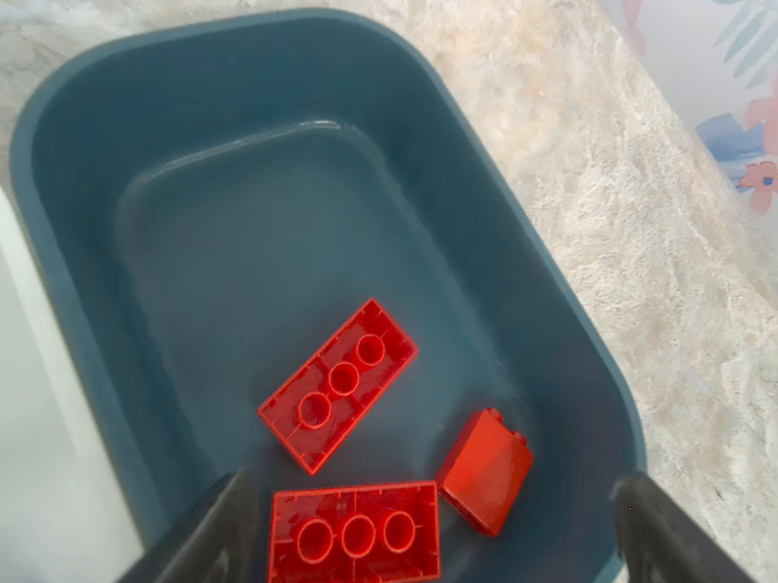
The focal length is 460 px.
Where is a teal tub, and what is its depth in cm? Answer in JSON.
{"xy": [244, 97], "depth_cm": 21.7}
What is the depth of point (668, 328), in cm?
30.2
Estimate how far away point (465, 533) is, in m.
0.207
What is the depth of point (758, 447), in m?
0.292
